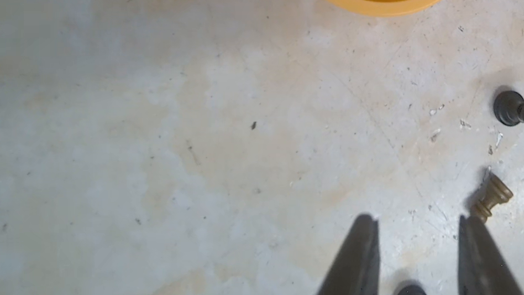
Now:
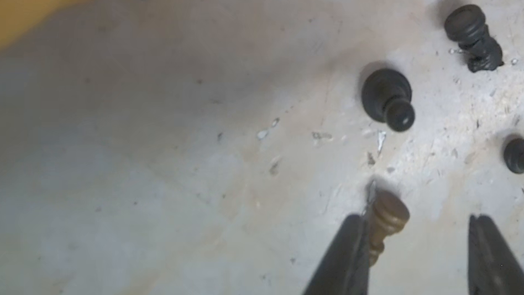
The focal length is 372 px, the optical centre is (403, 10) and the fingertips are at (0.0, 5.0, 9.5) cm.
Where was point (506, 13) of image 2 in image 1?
out of view
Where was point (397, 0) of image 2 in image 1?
out of view
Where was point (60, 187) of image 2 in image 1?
[321, 110]
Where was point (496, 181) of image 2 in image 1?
out of view
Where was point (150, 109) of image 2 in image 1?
[379, 77]
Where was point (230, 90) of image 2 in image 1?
[422, 78]
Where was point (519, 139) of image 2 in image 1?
out of view
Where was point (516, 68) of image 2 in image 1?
out of view
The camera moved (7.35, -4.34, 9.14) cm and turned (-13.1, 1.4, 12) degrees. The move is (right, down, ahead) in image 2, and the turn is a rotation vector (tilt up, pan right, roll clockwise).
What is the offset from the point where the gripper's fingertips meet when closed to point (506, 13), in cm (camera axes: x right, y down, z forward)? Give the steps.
Same point in image 1: out of view, so can't triangulate
Depth by eye ≈ 16.7 cm
Right of the camera = (x - centre x) · depth / focal length = (506 - 403) · 16.7 / 372 = 4.6 cm
Down from the camera = (y - centre y) · depth / focal length = (13 - 10) · 16.7 / 372 = 0.1 cm
Offset = (right, down, depth) - fingertips = (4.6, 0.1, 16.7) - (0.0, 5.0, 9.5) = (4.6, -4.9, 7.2) cm
Between the fingers? no
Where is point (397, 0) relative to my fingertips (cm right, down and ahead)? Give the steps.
Same point in image 1: out of view, so can't triangulate
Depth by eye ≈ 15.3 cm
Right of the camera = (x - centre x) · depth / focal length = (397 - 403) · 15.3 / 372 = -0.2 cm
Down from the camera = (y - centre y) · depth / focal length = (0 - 10) · 15.3 / 372 = -0.4 cm
Offset = (right, down, depth) - fingertips = (-0.2, -0.4, 15.3) - (0.0, 5.0, 9.5) = (-0.2, -5.4, 5.8) cm
Between the fingers? no
